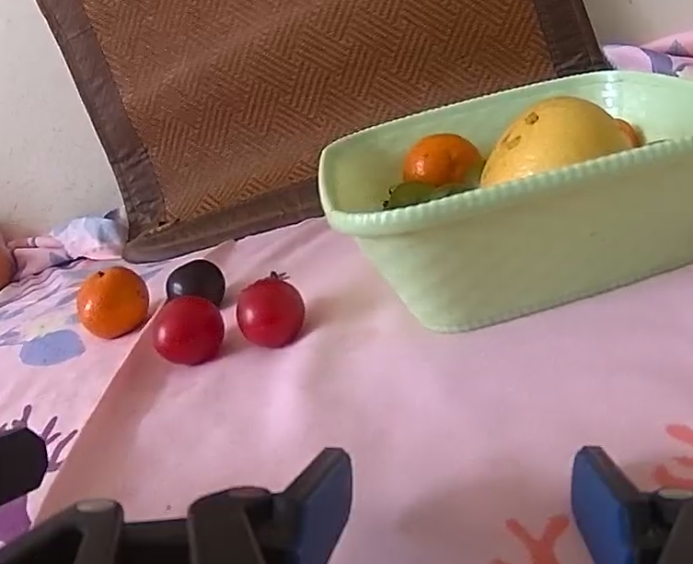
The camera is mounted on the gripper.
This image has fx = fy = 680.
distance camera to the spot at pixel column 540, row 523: 154 millimeters
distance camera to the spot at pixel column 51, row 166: 575 millimeters
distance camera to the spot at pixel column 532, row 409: 194 millimeters
